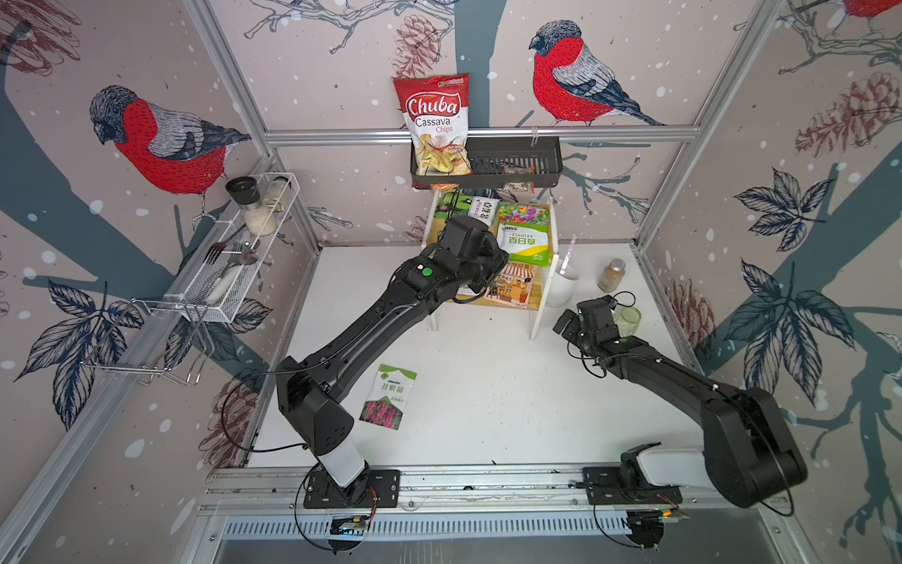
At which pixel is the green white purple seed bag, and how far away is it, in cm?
(391, 389), 88.8 cm
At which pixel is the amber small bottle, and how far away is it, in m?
(609, 279), 1.051 m
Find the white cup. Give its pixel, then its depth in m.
(563, 278), 0.922 m
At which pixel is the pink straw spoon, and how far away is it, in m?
(567, 259), 1.034 m
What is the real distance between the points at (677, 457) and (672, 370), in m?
0.142
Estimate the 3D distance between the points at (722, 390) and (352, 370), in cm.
53.5
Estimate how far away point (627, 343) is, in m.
0.653
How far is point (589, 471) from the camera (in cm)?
76.3
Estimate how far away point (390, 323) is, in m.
0.481
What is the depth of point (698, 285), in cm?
99.4
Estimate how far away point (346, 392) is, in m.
0.446
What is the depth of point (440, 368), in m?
0.932
